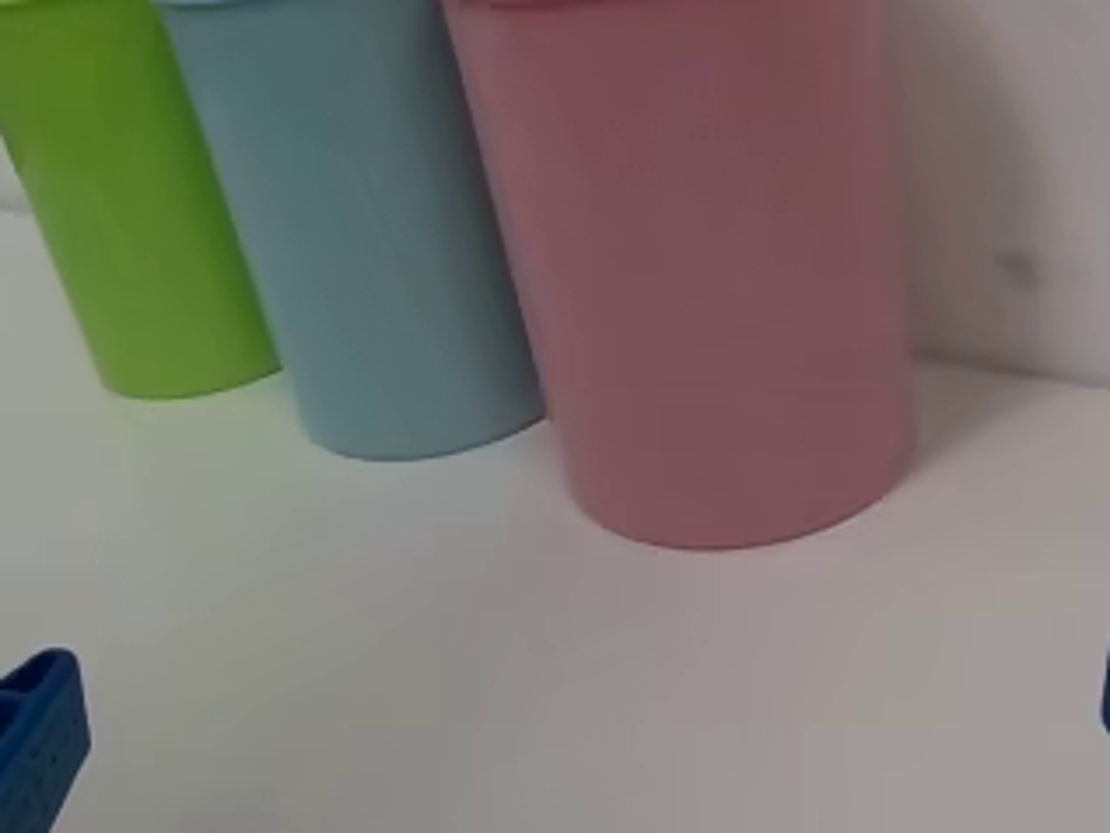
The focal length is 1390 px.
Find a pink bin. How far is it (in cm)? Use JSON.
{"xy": [691, 155], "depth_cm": 45.8}
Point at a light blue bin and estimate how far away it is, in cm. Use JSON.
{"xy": [330, 103], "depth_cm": 55.4}
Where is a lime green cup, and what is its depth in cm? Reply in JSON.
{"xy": [96, 117], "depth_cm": 66.0}
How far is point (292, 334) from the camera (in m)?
0.633
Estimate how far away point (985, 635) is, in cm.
45.9
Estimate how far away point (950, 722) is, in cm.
42.7
